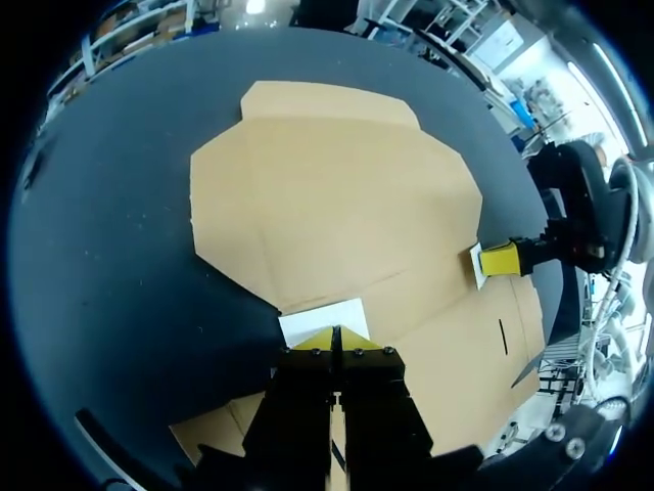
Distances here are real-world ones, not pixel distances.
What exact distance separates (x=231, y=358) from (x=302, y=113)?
182 millimetres

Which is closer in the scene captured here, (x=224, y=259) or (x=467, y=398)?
(x=224, y=259)

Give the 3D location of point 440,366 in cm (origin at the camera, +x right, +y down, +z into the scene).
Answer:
(8.0, 8.7, 13.4)

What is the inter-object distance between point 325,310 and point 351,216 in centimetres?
6.1

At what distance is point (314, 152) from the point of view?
14.2 cm

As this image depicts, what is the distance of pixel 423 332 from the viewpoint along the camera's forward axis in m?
0.14

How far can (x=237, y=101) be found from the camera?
13.6 centimetres

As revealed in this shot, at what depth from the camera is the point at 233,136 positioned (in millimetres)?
122

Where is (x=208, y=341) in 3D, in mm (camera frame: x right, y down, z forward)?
(-68, 47, 93)

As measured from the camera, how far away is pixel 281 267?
0.372ft

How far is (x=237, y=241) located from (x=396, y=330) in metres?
0.11

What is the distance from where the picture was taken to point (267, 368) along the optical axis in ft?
0.33

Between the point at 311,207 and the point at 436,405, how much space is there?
0.578ft

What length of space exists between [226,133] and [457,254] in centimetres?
20.6

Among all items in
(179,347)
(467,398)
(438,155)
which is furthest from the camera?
(438,155)

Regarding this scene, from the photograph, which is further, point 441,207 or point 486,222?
point 486,222

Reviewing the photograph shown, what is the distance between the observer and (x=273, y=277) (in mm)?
110

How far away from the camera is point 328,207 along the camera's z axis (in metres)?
0.13

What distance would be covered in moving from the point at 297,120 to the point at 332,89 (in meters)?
0.06

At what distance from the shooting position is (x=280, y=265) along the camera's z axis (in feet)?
0.37

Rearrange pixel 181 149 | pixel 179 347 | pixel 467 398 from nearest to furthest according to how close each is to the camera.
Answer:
pixel 179 347 → pixel 181 149 → pixel 467 398

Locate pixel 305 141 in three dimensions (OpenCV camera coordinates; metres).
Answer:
(-0.023, -0.082, 0.142)

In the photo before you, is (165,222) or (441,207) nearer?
(165,222)
